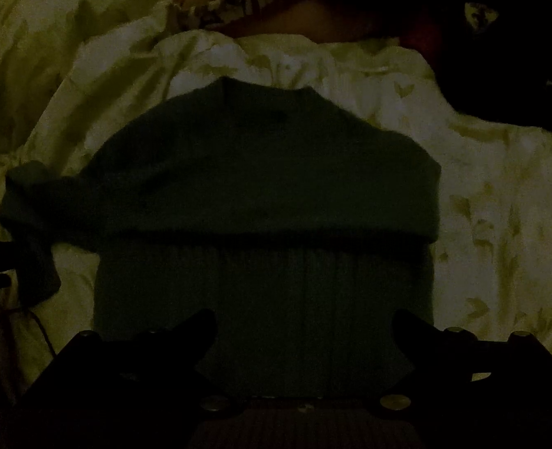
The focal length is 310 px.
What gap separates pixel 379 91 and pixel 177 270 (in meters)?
0.31

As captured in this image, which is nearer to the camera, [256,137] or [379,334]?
[379,334]

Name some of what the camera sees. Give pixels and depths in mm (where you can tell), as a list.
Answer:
- dark green knit sweater (264, 201): 263 mm
- pale leaf-print bedsheet (523, 239)

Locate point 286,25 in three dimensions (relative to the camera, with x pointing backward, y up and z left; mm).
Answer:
(-366, 281, -9)

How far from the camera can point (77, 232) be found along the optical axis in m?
0.28

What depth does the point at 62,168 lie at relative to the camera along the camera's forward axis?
286 millimetres

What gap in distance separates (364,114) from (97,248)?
1.066ft

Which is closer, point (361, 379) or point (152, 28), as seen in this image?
point (361, 379)

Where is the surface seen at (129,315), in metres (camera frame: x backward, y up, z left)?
(-0.238, -0.077, 0.130)

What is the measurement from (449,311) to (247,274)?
0.17m

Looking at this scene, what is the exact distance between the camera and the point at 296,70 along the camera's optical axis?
0.34m

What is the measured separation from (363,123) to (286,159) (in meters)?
0.10

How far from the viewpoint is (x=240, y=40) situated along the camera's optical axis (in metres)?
0.38

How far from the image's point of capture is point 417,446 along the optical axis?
0.04 meters

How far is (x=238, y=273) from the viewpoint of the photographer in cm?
24.1

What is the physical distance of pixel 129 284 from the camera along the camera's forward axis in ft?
0.81

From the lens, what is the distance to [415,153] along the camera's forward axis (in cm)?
28.7
